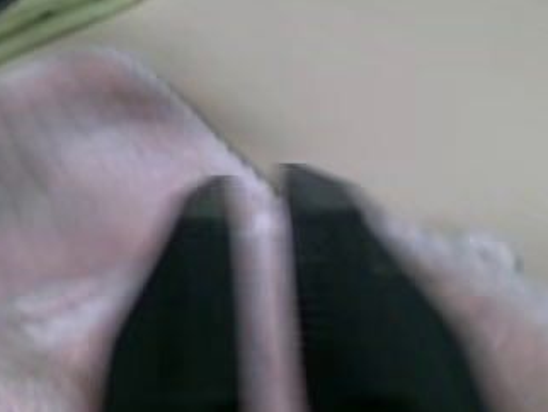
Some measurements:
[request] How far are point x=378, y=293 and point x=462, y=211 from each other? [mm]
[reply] That's roughly 167 millimetres.
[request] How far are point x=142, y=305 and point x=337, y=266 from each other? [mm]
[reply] That's roughly 21 millimetres.
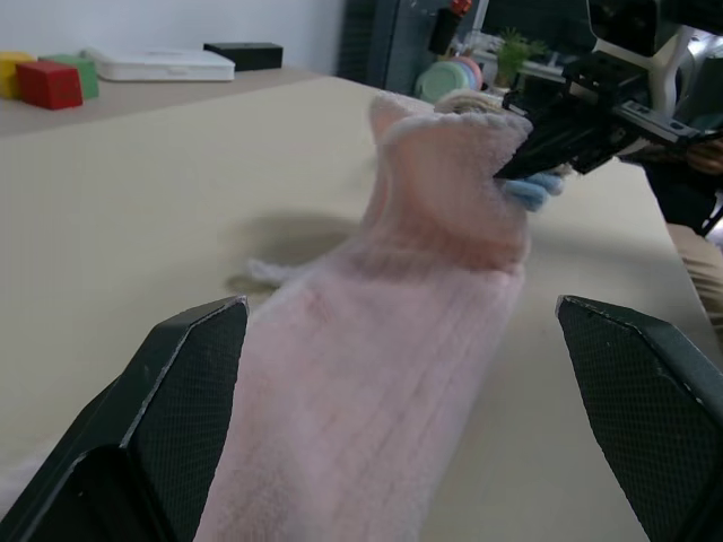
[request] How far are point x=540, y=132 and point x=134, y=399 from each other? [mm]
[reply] That's roughly 240 millimetres.
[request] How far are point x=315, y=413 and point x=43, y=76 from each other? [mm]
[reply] That's roughly 488 millimetres.
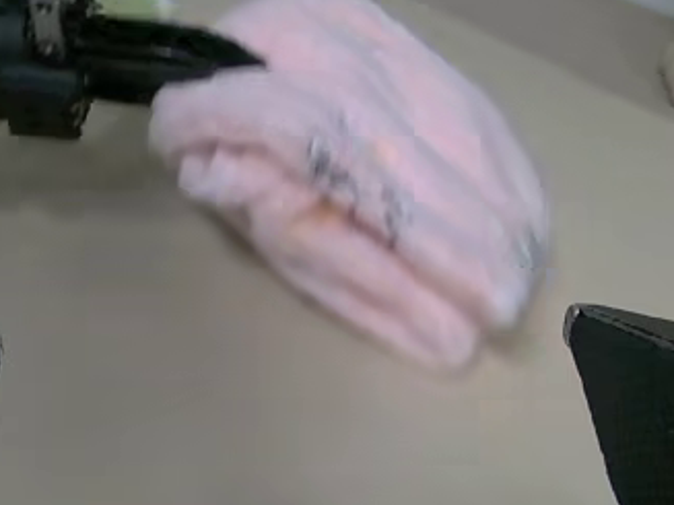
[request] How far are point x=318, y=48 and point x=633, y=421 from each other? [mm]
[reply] That's roughly 257 millimetres.
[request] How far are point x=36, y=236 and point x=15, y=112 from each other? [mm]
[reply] That's roughly 62 millimetres.
